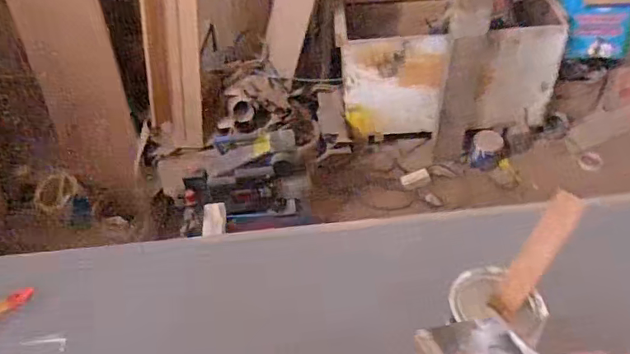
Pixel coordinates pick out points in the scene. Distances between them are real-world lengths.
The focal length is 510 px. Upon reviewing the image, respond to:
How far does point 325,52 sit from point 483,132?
0.709 metres

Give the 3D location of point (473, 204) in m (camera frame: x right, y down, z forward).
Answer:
(0.646, 0.112, 2.067)

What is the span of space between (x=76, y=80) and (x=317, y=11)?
91.8cm

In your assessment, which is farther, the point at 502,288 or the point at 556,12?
the point at 556,12

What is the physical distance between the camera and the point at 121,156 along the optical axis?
6.505ft

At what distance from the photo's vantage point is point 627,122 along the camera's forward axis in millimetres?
2111

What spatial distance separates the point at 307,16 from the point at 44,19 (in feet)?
2.975

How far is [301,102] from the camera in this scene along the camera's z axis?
1971mm

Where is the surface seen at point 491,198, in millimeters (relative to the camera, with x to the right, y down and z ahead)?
(717, 89, 2067)

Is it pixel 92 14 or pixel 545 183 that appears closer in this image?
pixel 92 14

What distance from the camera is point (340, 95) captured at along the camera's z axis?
2010mm

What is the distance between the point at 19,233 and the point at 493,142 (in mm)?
1917

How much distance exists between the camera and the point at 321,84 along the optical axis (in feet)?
6.537

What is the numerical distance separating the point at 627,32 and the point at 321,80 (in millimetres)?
1165

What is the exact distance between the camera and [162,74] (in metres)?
1.791

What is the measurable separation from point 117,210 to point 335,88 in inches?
38.55

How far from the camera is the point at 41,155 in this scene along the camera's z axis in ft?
6.563

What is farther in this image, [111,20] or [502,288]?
[111,20]

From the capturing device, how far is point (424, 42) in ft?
5.782

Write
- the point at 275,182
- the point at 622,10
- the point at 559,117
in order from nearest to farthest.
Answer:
the point at 275,182 < the point at 622,10 < the point at 559,117

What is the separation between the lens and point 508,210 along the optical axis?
2.386 feet

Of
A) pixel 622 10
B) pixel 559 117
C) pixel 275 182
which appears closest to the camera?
pixel 275 182

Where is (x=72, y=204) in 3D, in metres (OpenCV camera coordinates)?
(-0.942, 0.108, 1.976)
